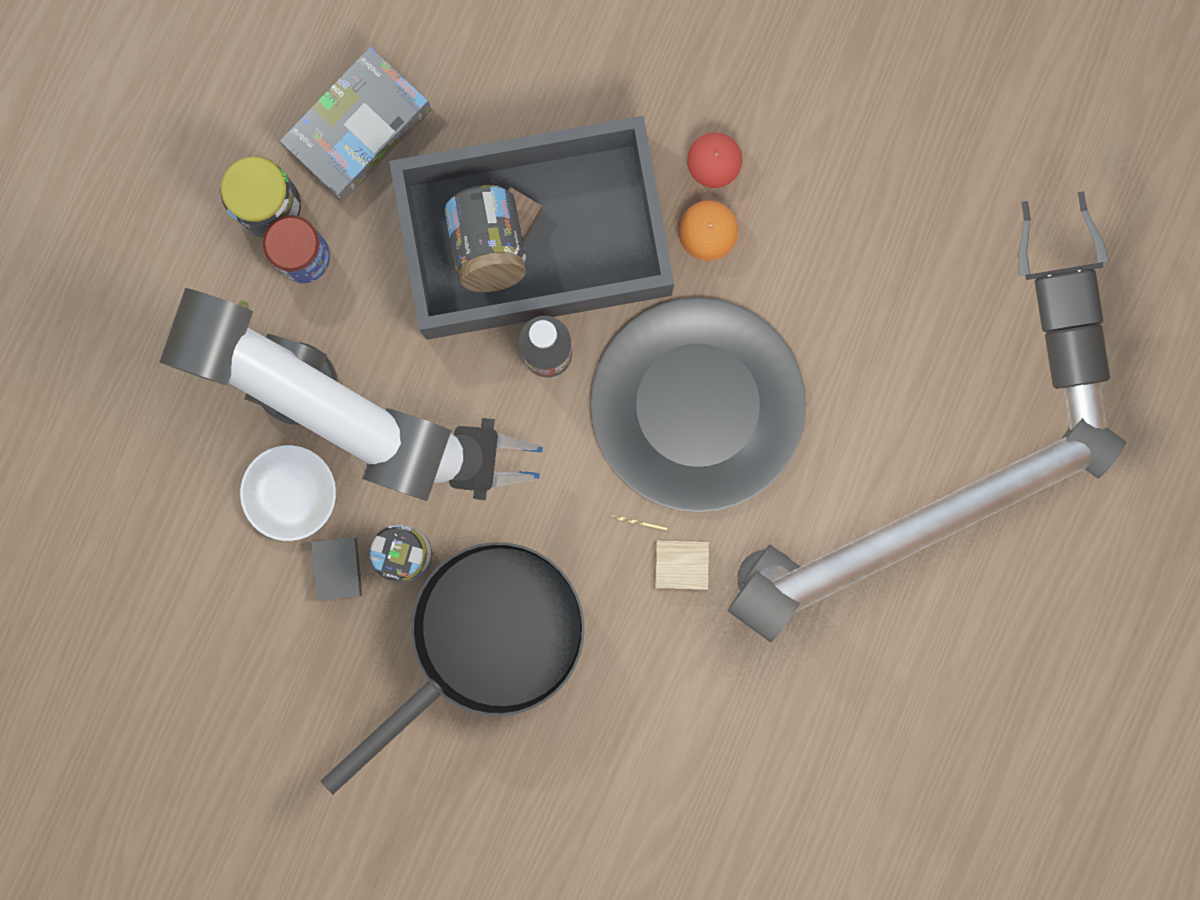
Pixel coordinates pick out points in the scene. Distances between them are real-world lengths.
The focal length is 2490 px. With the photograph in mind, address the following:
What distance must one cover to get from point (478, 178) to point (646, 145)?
0.766 feet

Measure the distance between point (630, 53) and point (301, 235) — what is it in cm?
46.7

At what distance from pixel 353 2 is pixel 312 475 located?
576 millimetres

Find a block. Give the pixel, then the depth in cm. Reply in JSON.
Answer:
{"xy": [682, 565], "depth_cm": 295.8}

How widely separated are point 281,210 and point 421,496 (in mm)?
453

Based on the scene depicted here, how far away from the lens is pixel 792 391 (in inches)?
117.59

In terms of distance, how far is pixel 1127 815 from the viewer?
2973mm

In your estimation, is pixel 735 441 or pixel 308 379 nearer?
pixel 308 379

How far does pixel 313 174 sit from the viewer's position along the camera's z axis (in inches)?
117.11

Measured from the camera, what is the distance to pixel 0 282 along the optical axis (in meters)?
3.009

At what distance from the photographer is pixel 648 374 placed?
2.998m

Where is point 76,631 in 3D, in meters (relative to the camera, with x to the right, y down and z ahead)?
(-0.627, 0.217, 2.987)

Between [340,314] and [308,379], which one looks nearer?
[308,379]

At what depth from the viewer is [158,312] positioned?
3.007 meters

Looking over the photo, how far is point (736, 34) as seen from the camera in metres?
3.023

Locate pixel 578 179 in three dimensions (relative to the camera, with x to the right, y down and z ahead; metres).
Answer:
(-0.026, -0.327, 3.011)

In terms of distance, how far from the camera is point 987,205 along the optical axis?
3.012 metres
